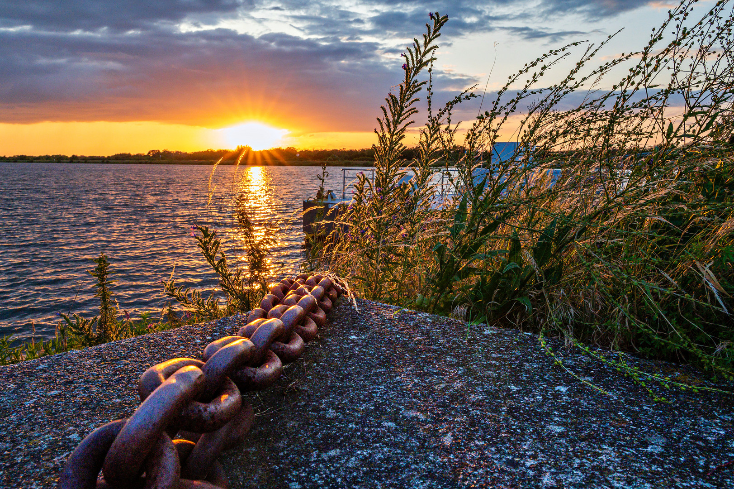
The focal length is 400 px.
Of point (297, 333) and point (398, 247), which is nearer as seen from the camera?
point (297, 333)

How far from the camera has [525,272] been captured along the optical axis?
228 cm

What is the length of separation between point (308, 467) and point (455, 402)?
57 cm

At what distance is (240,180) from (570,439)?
3225mm

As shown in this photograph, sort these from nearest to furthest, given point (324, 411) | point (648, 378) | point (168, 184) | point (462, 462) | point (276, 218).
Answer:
1. point (462, 462)
2. point (324, 411)
3. point (648, 378)
4. point (276, 218)
5. point (168, 184)

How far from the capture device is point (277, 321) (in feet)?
4.64

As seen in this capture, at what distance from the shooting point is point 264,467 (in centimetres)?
110

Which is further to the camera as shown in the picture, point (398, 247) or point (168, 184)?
point (168, 184)

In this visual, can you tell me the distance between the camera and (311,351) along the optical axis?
1.79m

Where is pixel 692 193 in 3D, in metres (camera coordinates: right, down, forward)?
(1.82, -0.29, 2.25)

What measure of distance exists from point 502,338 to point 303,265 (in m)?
1.86

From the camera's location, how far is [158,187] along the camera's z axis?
186 ft

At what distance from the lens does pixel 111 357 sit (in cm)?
174

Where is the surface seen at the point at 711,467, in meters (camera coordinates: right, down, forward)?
(0.96, 0.62, 1.13)

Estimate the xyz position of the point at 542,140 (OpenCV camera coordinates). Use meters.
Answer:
(1.05, -0.63, 2.42)

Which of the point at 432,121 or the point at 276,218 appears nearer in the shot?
the point at 432,121

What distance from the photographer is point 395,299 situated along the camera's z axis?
288cm

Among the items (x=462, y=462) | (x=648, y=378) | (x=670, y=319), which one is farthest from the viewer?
(x=670, y=319)

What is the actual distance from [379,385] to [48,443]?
1.04 meters

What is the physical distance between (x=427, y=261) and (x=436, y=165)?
2.27ft

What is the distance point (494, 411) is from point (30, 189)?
214 feet

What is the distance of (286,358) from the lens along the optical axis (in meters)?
1.43

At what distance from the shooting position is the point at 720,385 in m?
1.63
